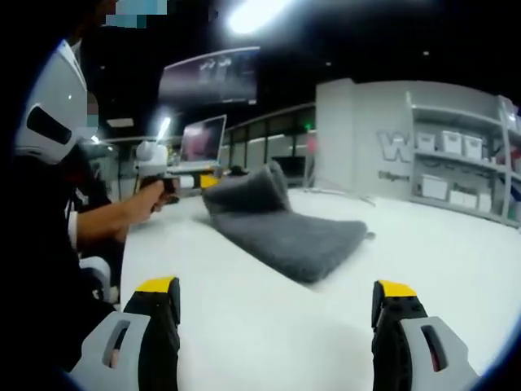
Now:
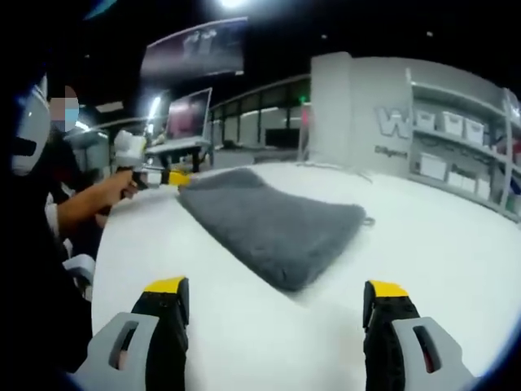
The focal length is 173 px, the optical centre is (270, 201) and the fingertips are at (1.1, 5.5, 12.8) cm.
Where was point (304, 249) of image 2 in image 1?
[316, 252]
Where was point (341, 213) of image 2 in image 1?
[345, 227]
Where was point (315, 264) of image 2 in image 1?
[326, 264]
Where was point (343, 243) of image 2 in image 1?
[347, 252]
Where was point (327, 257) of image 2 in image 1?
[335, 260]
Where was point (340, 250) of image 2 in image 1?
[346, 256]
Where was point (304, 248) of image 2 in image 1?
[316, 252]
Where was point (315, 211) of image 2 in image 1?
[322, 224]
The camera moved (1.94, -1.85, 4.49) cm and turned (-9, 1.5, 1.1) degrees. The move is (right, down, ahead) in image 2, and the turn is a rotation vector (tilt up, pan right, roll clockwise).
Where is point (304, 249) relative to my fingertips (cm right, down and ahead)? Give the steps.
Same point in image 1: (316, 252)
Lens distortion: small
With the camera's turn undone = (316, 252) rotated by (9, -1.5, -1.1) degrees = (310, 223)
Disparity in y = 223 - 249 = -26 px
Pixels from centre = 223 - 201 = 22 px
Depth = (focal length * move down - pixels from centre * move ahead) / disparity = (173 * (-1.85) - 22 * 4.49) / (-26) = (-320.05 - 98.78) / (-26) = -418.83 / (-26) = 16.1 cm
Right of the camera ≈ 3.3 cm
Down from the camera ≈ 4.6 cm
From the fingertips = (right, down, depth) - fingertips = (3.3, 4.6, 16.1) - (1.1, 5.5, 12.8) = (2.2, -0.9, 3.3) cm
Between the fingers? no
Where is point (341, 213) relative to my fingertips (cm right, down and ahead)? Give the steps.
Same point in image 1: (345, 227)
Lens distortion: too large to triangulate
Depth by eye ≈ 24.5 cm
Right of the camera ≈ 10.6 cm
Down from the camera ≈ 1.7 cm
From the fingertips = (right, down, depth) - fingertips = (10.6, 1.7, 24.5) - (1.1, 5.5, 12.8) = (9.5, -3.8, 11.7) cm
Between the fingers? no
